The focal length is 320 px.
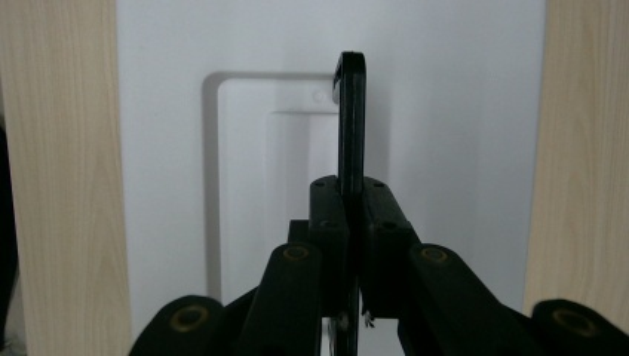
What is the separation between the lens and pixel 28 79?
0.254 meters

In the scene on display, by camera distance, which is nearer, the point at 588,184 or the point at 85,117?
the point at 85,117

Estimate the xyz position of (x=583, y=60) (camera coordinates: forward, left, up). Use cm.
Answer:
(28.6, -24.1, 10.5)

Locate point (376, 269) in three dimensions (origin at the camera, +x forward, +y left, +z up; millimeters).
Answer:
(76, -15, -22)

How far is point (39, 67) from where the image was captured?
25.3 cm

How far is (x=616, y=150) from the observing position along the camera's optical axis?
298 millimetres

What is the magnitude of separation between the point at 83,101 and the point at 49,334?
0.201 m

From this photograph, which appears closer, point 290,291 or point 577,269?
point 290,291

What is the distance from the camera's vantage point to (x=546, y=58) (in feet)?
0.930

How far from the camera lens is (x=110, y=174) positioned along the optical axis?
26.6cm

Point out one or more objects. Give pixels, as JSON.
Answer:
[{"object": "handle", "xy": [352, 110]}]

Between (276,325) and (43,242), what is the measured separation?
0.310m

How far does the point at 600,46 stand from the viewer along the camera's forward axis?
285 mm

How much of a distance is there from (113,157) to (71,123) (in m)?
0.041

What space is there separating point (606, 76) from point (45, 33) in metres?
0.476

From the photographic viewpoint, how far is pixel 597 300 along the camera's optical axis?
31.4 centimetres

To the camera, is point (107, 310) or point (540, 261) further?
point (540, 261)

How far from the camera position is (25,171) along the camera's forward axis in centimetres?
26.1
